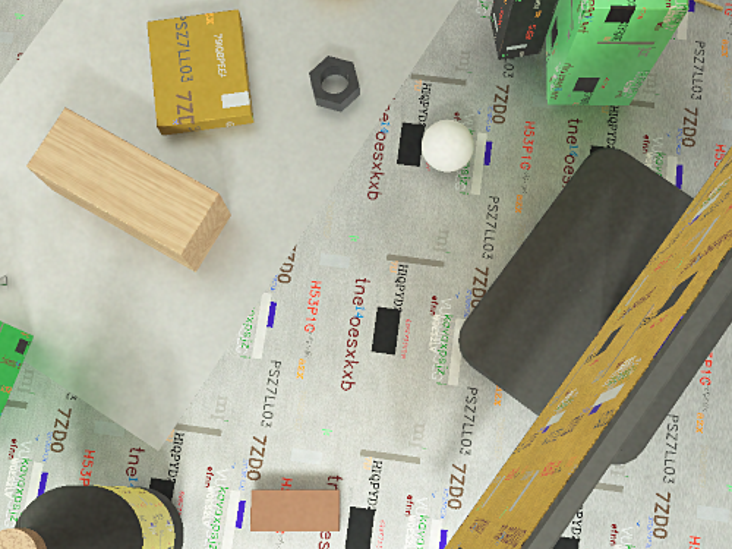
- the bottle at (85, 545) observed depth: 66cm
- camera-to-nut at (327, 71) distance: 94cm
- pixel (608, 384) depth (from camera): 50cm
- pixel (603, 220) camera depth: 91cm
